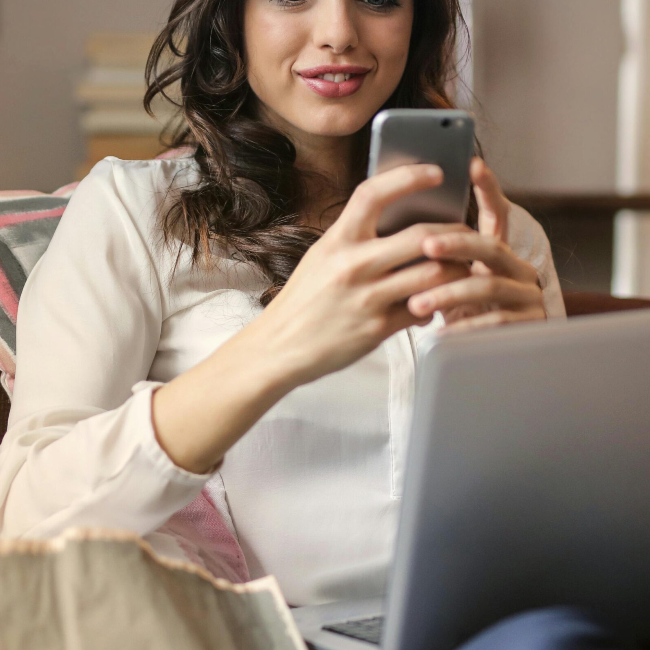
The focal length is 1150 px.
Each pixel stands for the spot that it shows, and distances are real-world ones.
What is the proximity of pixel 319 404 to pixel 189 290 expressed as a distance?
17 centimetres

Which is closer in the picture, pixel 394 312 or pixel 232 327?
pixel 394 312

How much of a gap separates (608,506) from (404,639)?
14 cm

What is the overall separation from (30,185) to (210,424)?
88.5 inches

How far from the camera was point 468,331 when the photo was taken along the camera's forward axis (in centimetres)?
61

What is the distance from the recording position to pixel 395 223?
2.44 ft

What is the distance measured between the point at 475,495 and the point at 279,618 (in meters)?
0.20

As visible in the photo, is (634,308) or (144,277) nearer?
(144,277)

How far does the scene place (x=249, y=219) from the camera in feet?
3.71

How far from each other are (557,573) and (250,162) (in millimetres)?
633

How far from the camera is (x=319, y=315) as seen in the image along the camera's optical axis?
2.33 ft

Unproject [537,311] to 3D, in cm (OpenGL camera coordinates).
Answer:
(15, 1, -81)

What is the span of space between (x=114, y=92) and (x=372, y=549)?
180 centimetres

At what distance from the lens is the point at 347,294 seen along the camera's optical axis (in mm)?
701

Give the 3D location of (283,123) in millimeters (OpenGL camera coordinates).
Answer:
(-43, 210, -1200)

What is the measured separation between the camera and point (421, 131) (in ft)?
2.37

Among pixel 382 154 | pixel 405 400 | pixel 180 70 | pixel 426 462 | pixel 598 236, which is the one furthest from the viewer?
pixel 598 236

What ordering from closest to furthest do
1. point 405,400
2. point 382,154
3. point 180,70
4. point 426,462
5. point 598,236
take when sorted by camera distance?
1. point 426,462
2. point 382,154
3. point 405,400
4. point 180,70
5. point 598,236

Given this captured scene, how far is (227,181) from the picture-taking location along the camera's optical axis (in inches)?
44.9

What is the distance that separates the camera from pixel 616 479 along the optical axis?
630mm

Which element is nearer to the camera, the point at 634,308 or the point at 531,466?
the point at 531,466

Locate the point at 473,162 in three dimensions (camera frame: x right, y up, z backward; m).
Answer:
(0.10, 0.11, -0.76)

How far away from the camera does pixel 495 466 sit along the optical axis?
1.94 ft
